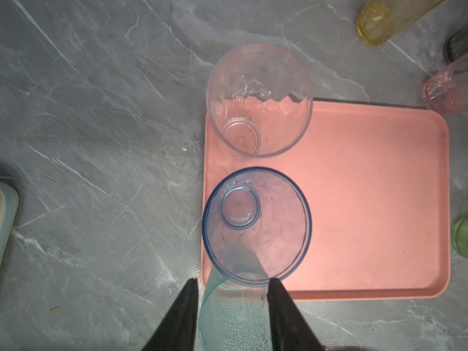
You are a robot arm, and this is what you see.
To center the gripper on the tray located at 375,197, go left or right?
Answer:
Right
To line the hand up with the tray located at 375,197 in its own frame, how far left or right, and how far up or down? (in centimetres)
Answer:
Right 21.5 cm and down 7.6 cm
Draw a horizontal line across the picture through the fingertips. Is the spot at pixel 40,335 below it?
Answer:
Yes
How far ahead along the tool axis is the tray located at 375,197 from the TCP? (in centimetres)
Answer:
19.5 cm
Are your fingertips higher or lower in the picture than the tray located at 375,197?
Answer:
Lower
